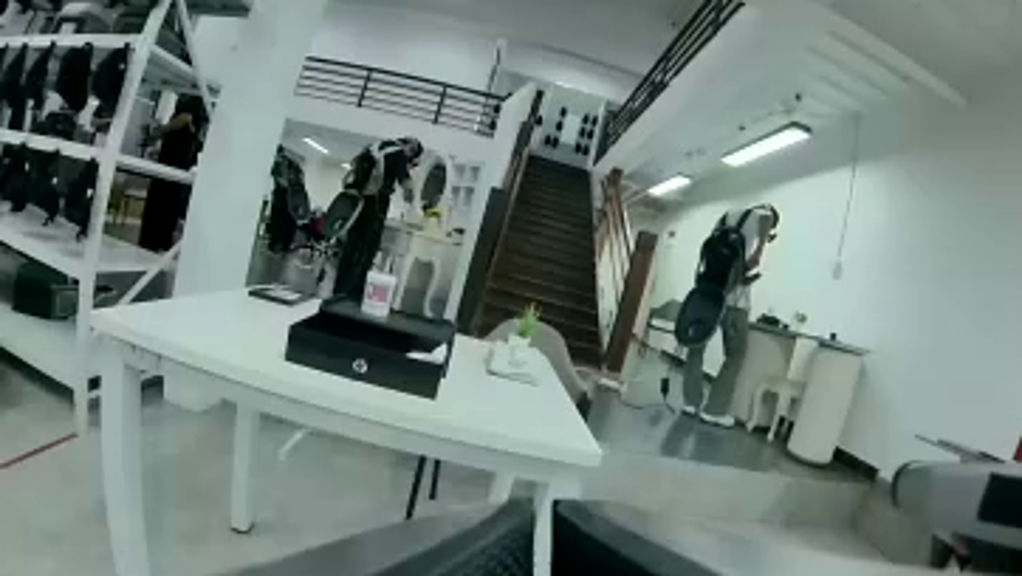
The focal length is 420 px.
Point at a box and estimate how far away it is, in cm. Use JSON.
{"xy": [371, 348], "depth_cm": 59.7}
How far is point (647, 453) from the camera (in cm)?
204.2
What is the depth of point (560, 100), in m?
6.718
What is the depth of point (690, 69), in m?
3.506
